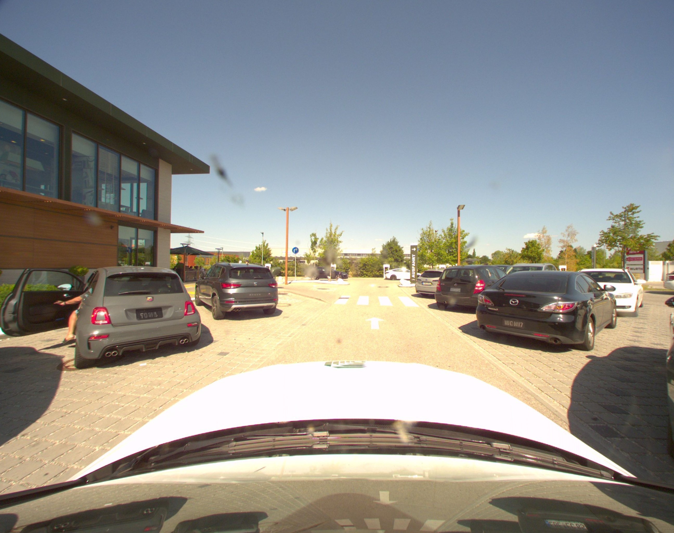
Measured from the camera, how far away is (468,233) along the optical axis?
65.3 feet

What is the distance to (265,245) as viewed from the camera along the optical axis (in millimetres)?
41947

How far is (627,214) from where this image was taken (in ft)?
63.2

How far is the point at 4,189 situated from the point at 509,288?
16.5m

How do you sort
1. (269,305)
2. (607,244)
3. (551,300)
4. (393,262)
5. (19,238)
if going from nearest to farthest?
1. (551,300)
2. (269,305)
3. (19,238)
4. (607,244)
5. (393,262)

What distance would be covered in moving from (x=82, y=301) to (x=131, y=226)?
47.2ft

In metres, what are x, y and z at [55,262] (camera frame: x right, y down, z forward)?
(-13.55, -0.13, 11.95)

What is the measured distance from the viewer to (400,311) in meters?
8.66

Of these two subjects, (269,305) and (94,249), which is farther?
(94,249)

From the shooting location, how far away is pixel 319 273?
26.0 meters

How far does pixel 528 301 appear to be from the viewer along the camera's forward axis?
4.58 meters

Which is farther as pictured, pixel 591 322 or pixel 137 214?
pixel 137 214

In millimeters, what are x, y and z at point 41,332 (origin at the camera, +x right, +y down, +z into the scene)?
(-5225, 1155, 4386)

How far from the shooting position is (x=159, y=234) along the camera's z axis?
1776 centimetres

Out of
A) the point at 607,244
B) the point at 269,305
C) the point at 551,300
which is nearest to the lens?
the point at 551,300

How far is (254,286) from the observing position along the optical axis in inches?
284

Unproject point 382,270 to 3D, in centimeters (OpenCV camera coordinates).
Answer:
(561, 76, 3492)

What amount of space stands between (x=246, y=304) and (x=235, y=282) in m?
0.66

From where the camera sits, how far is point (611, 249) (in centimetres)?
1934

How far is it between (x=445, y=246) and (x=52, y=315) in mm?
20612

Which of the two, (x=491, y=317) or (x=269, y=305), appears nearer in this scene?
(x=491, y=317)

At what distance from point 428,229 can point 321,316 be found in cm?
1545

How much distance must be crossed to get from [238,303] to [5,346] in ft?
13.0
